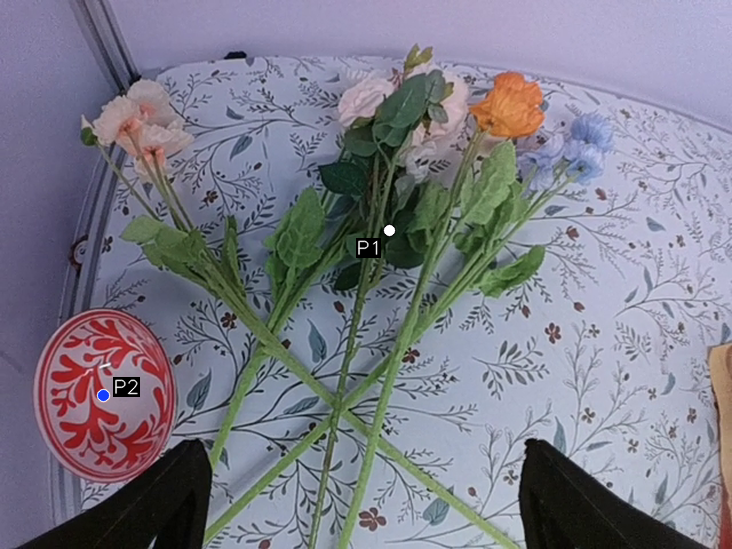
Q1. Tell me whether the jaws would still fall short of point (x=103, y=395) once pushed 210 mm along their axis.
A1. nope

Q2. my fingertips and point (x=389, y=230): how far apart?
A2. 213 mm

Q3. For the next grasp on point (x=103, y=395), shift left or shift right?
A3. left

